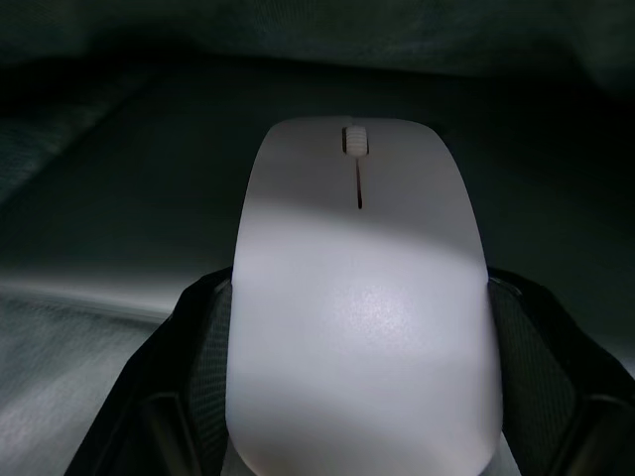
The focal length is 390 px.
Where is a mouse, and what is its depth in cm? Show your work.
Pixel: (364, 371)
Edges: (232, 296), (487, 296)
Span in the image = 487 − 232 = 255 px
True span ≈ 4.9 cm
Depth = focal length × true span ÷ span in the image = 390 × 4.9 ÷ 255 = 7.5 cm
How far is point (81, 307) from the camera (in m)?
0.11
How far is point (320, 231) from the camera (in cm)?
7.9
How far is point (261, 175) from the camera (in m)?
0.09
